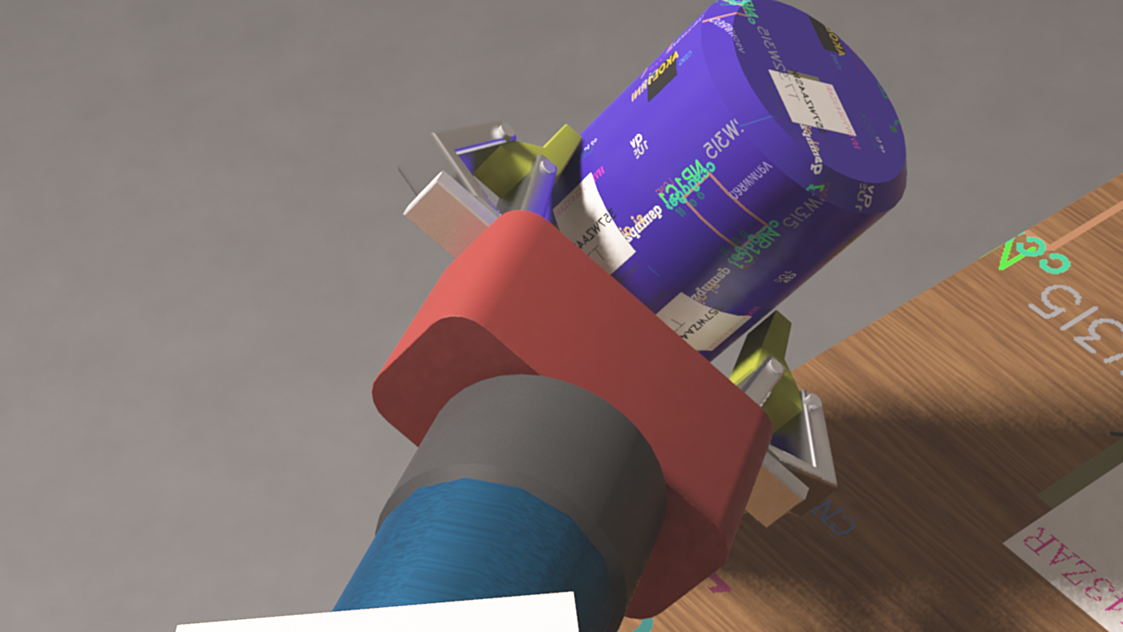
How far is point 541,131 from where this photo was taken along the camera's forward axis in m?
1.831

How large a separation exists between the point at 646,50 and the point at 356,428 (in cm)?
47.3

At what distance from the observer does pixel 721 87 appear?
0.609 meters

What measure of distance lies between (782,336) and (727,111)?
0.082m

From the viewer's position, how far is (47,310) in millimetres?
1703

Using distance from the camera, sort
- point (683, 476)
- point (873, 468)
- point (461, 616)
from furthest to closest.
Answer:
point (873, 468) > point (683, 476) > point (461, 616)

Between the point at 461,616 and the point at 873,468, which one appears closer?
the point at 461,616

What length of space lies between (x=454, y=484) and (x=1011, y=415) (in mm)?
298

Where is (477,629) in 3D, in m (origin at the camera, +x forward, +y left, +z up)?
(0.463, 0.017, -0.063)

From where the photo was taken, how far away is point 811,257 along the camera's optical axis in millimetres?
632

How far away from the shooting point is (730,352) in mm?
1644

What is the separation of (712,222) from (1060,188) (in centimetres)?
119.0

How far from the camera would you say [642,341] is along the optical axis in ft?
1.931

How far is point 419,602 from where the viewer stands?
1.591 feet

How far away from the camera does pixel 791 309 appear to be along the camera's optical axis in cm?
167.3

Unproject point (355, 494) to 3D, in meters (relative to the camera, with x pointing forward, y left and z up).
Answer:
(1.559, 0.140, -0.121)

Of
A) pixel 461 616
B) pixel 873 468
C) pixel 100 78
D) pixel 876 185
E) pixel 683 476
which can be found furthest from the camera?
pixel 100 78

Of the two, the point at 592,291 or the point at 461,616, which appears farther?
the point at 592,291

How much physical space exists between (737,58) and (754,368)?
0.290 feet

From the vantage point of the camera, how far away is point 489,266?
57.1 centimetres

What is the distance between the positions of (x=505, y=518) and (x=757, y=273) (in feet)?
0.494

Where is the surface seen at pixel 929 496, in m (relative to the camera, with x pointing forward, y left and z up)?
(0.738, -0.118, -0.058)
